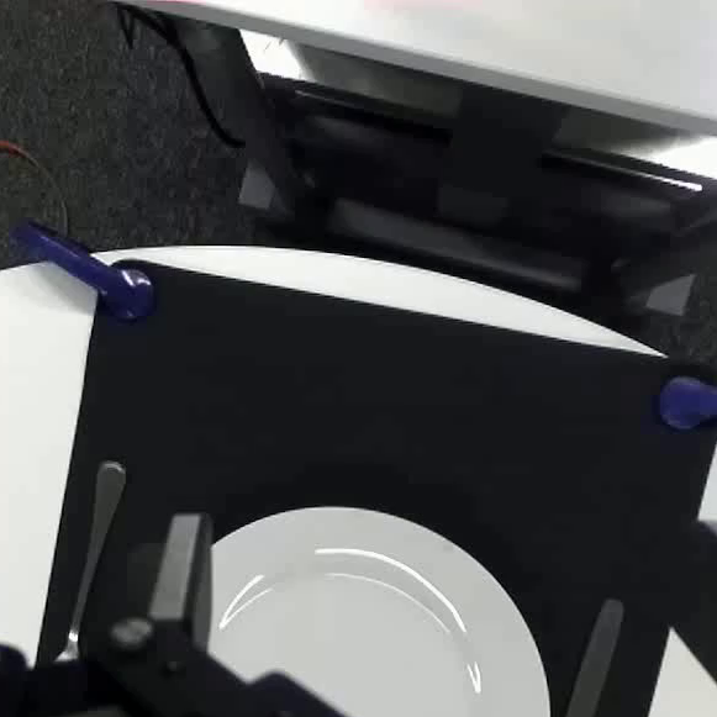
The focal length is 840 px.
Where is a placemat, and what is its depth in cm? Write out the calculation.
Location: (281, 399)
Opposite edges: (71, 456), (670, 558)
Size in pixels = √((670 - 71)² + (558 - 456)²) = 608 px
Physical size ≈ 36.4 cm
Distance = focal length × physical size / size in pixels = 840 × 36.4 / 608 = 50.3 cm
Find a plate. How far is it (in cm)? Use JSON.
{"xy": [359, 606], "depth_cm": 50.6}
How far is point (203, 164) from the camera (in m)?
1.268
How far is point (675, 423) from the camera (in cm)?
48.3
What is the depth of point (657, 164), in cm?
87.5
